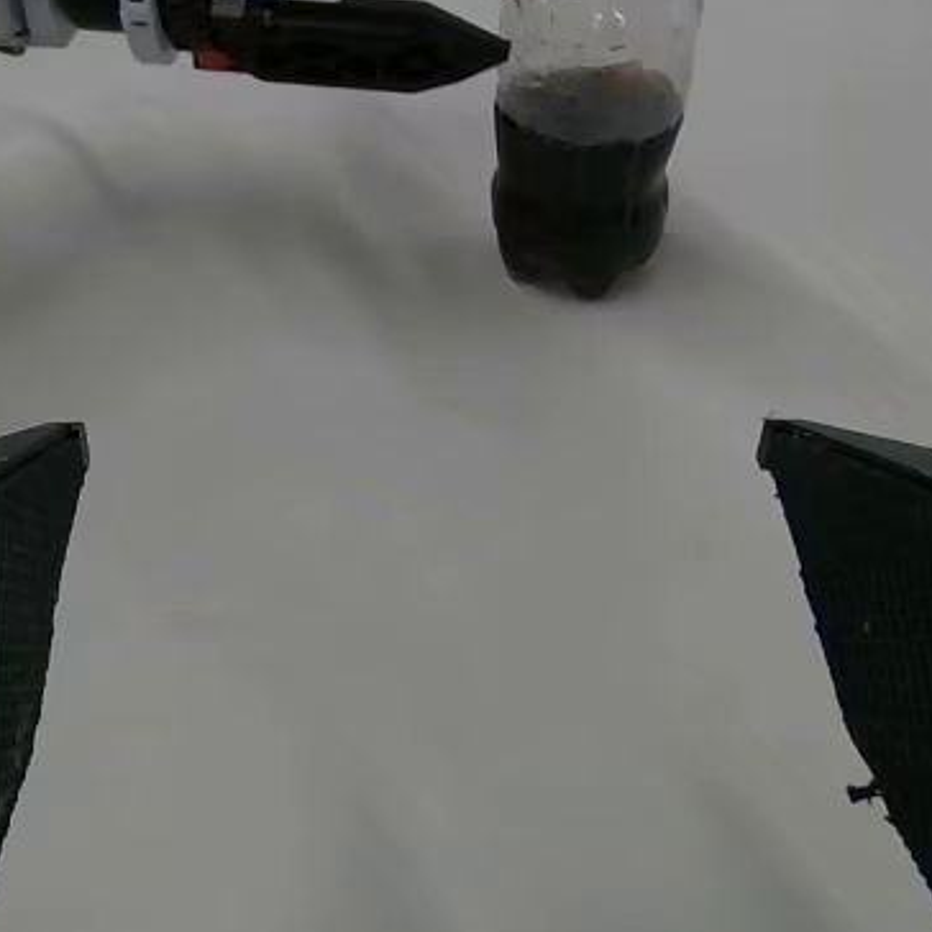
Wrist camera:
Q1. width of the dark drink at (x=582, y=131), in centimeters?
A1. 5.6 cm

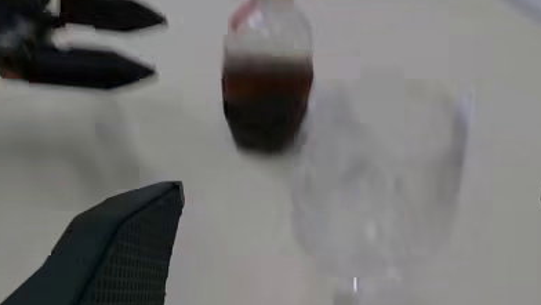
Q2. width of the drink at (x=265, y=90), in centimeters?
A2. 6.4 cm

